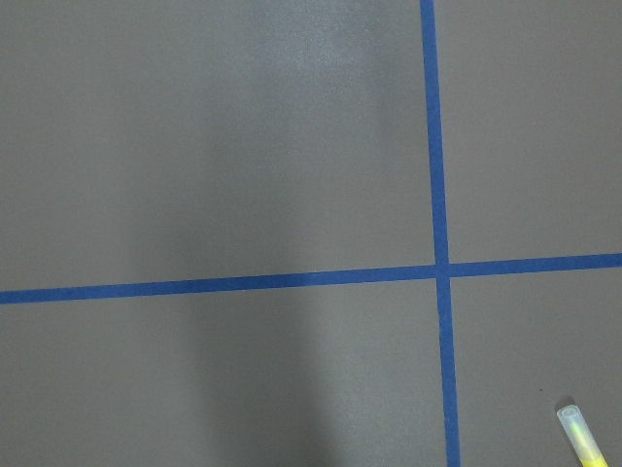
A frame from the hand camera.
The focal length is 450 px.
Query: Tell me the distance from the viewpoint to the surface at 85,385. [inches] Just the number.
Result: 13.7
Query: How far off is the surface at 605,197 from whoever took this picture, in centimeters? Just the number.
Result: 32.2
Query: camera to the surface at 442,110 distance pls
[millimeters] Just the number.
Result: 328
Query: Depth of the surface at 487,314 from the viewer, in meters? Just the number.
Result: 0.329
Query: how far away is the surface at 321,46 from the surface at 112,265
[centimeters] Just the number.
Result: 22.9
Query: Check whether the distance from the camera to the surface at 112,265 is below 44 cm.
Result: yes
